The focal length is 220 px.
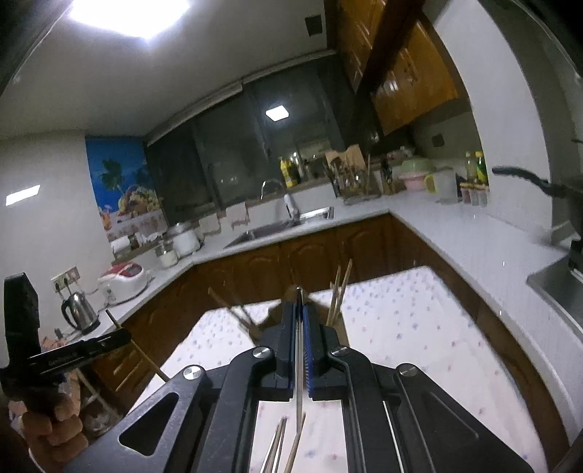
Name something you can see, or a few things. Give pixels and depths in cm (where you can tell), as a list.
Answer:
- thin metal chopstick (299,367)
- holder (341,324): 31.8 cm
- kettle (80,309)

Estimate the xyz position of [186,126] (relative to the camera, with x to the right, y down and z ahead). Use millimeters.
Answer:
(-1178, -1327, 1930)

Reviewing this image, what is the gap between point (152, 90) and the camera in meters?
1.22

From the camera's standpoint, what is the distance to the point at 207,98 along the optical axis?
1.76 m

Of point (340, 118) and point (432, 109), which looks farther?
point (340, 118)

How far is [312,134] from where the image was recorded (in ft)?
5.92

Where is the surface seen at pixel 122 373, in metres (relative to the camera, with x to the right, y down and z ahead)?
(-0.879, 0.625, 0.746)

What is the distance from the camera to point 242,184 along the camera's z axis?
6.729 ft

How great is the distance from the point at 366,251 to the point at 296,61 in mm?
1825

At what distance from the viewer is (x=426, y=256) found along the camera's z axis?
73.5cm

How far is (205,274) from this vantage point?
1582mm

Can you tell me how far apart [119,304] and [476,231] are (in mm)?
1822

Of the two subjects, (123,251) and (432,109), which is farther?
(123,251)

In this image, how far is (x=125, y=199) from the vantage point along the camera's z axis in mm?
1671

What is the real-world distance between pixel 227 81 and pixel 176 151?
0.94 meters

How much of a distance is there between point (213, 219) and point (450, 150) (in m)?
2.03

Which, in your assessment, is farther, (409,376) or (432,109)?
(432,109)

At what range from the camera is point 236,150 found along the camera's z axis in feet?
6.45
